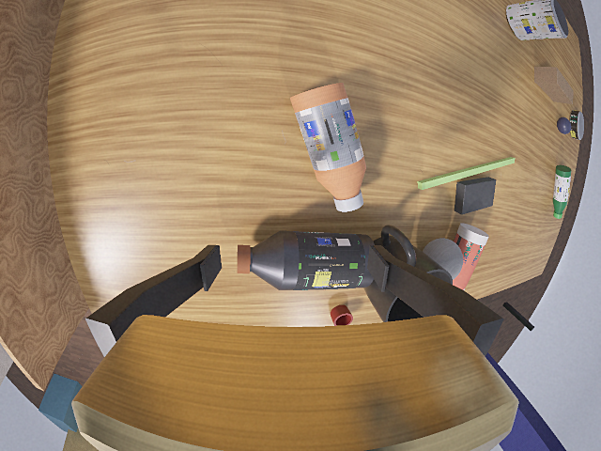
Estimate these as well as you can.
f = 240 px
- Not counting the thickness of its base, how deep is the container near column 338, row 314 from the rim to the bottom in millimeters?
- 16 millimeters
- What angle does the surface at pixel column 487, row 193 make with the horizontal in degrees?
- 0°
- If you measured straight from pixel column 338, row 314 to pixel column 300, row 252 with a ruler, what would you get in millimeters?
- 150 millimeters
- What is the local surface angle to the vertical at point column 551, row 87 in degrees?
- 0°
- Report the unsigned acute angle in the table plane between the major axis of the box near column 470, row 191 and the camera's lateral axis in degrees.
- 8°
